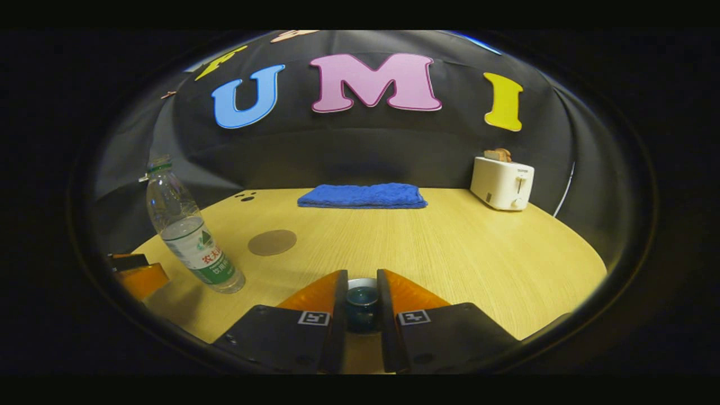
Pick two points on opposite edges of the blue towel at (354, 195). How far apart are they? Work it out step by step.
Real size ≈ 35.4 cm
Endpoints: (303, 195), (421, 195)
Size in pixels = 421 − 303 = 118 px
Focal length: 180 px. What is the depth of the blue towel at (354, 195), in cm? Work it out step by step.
Distance = focal length × real size ÷ size in pixels = 180 × 35.4 ÷ 118 = 54.0 cm
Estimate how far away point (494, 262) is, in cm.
21.8
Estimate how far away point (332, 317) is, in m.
0.07
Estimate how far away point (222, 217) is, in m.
0.43
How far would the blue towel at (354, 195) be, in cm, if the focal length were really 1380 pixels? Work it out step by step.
Distance = focal length × real size ÷ size in pixels = 1380 × 35.4 ÷ 118 = 414.0 cm
